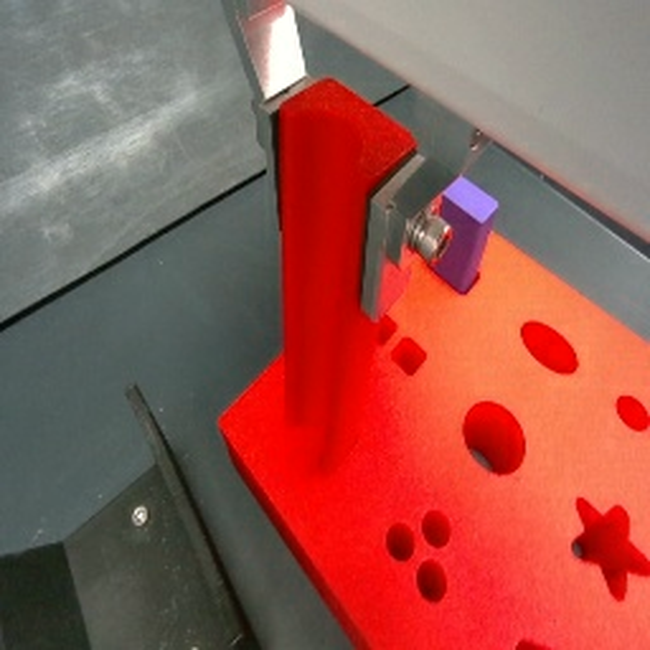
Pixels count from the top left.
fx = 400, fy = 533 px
Taking depth into account, what's the distance between the spot at pixel [443, 201] and the spot at pixel [118, 478]?
A. 26.2 cm
B. 38.3 cm
Answer: A
Find how much deeper the spot at pixel [19, 341] is than the spot at pixel [397, 138] in this image.
A. 34.3 cm
B. 11.9 cm
C. 20.2 cm
Answer: C
how far away is the spot at pixel [176, 130] from the camera in this shot
A. 11.7 cm
B. 38.2 cm
C. 6.5 cm
D. 21.2 cm
Answer: B
I need to know which is nearer the camera, the spot at pixel [118, 478] or the spot at pixel [450, 618].
A. the spot at pixel [118, 478]
B. the spot at pixel [450, 618]
Answer: B
Identify the one closer to the camera: the spot at pixel [443, 201] or the spot at pixel [102, 369].
A. the spot at pixel [443, 201]
B. the spot at pixel [102, 369]
Answer: A
I'm wondering how far the spot at pixel [102, 369] is from the spot at pixel [397, 138].
A. 95.9 cm
B. 51.9 cm
C. 28.1 cm
Answer: C
what's the real distance the spot at pixel [19, 341] to the spot at pixel [176, 130]
A. 19.7 cm
B. 11.4 cm
Answer: A
